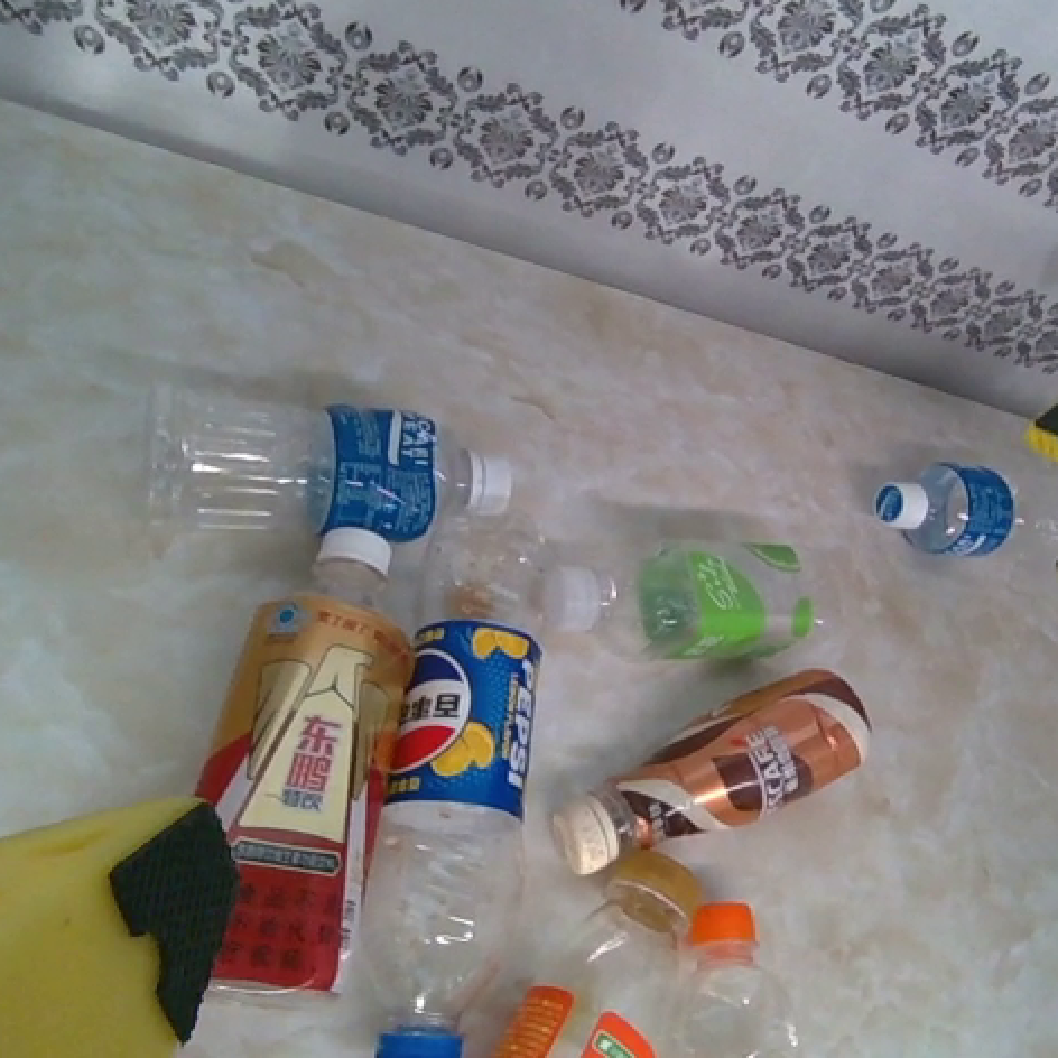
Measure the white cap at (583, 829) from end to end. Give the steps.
Real size ≈ 3.1 cm
Endpoints: (570, 802), (602, 866)
Apparent size = sqrt((602 - 570)^2 + (866 - 802)^2) = 72 px
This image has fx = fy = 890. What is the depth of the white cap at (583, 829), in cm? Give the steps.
Depth = focal length * real size / apparent size = 890 * 3.1 / 72 = 38.3 cm
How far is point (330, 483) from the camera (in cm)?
37.8
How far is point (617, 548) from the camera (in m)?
0.505
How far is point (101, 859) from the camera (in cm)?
7.5
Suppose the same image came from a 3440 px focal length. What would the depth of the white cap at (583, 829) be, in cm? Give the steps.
Depth = focal length * real size / apparent size = 3440 * 3.1 / 72 = 148.1 cm
